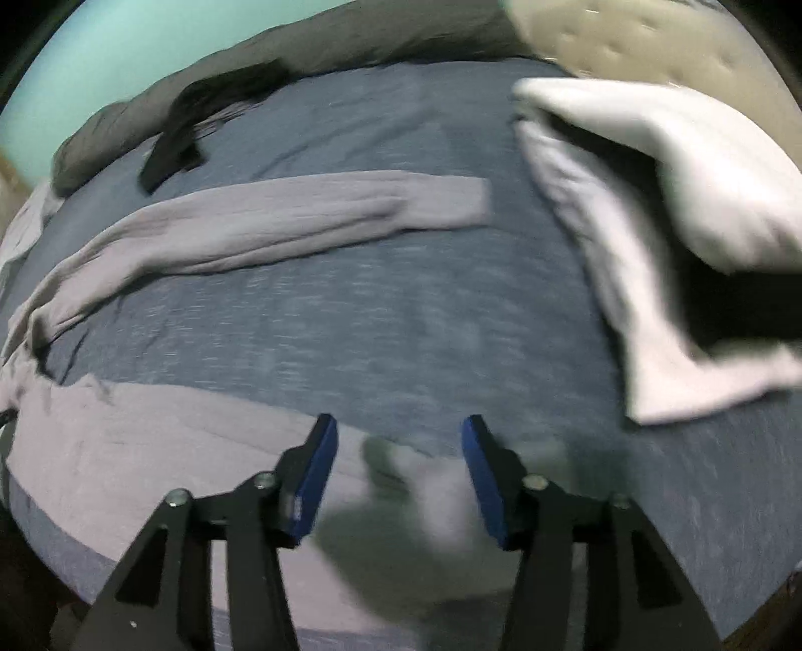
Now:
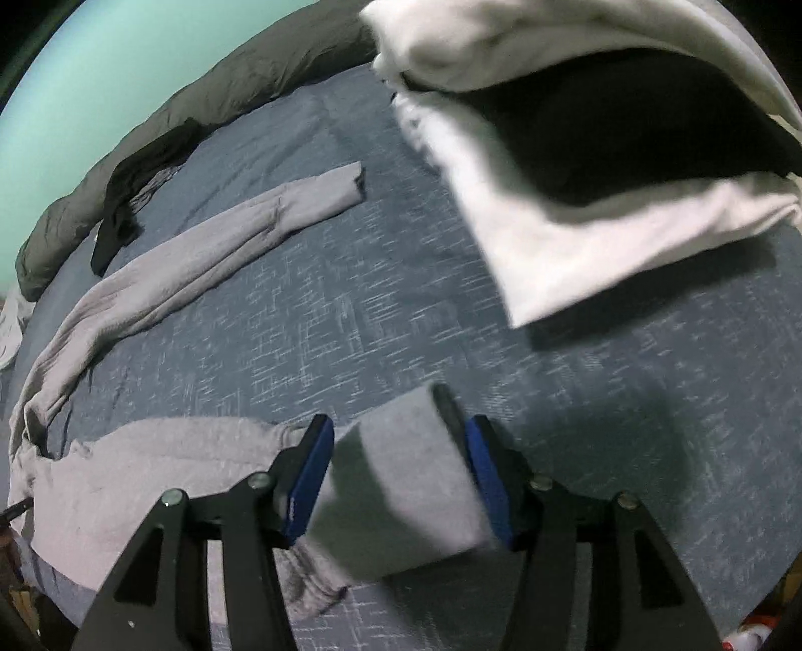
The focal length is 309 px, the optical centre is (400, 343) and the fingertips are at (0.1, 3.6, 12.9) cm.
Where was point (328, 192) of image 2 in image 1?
[453, 201]
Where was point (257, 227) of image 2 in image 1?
[371, 211]
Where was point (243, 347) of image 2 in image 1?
[346, 345]
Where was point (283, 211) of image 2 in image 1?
[403, 204]
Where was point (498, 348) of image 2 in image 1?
[599, 420]
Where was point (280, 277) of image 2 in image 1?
[392, 277]
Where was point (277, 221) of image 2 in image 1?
[396, 212]
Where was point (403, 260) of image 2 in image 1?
[528, 309]
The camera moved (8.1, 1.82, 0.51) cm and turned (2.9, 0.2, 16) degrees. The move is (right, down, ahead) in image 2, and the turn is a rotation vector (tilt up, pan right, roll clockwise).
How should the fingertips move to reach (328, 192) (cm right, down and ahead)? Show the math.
Same point in image 1: (453, 201)
Lens distortion: too large to triangulate
Estimated depth ≈ 27.0 cm
Right of the camera ≈ -7.1 cm
Down from the camera ≈ -14.9 cm
From the fingertips = (right, down, depth) - fingertips = (-7.1, -14.9, 27.0) - (0.1, 3.6, 12.9) = (-7.2, -18.5, 14.1) cm
Is that point where the fingertips would close? no
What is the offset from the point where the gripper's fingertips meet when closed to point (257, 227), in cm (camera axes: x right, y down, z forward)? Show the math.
Same point in image 1: (371, 211)
Lens distortion: too large to triangulate
Estimated depth ≈ 27.2 cm
Right of the camera ≈ -14.4 cm
Down from the camera ≈ -11.8 cm
From the fingertips = (right, down, depth) - fingertips = (-14.4, -11.8, 27.2) - (0.1, 3.6, 12.9) = (-14.5, -15.4, 14.3) cm
Is that point where the fingertips would close? no
